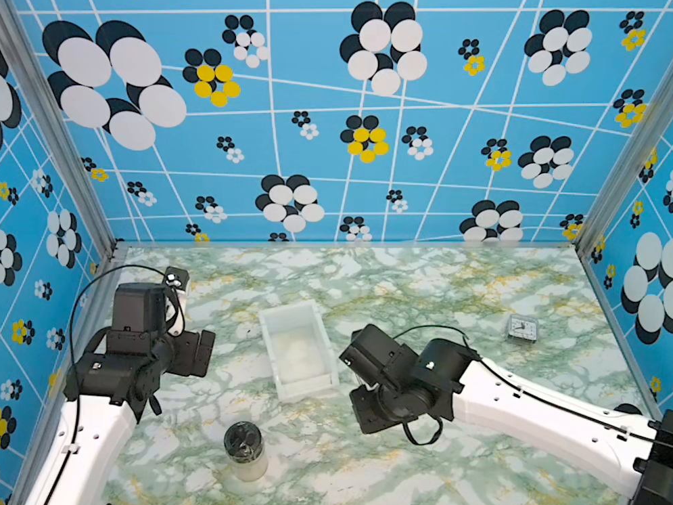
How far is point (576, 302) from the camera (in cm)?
111.2
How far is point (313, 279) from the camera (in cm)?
116.5
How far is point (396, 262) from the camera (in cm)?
119.7
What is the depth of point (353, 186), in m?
1.14
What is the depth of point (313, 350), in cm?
103.4
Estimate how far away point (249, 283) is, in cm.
115.0
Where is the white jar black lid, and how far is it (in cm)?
(243, 443), 79.7 cm
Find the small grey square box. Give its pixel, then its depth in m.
(525, 328), 1.041 m
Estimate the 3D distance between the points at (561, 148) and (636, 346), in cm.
45.2
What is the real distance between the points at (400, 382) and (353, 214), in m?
0.68
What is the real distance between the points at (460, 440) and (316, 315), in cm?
35.6
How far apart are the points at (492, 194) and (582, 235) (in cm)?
26.4
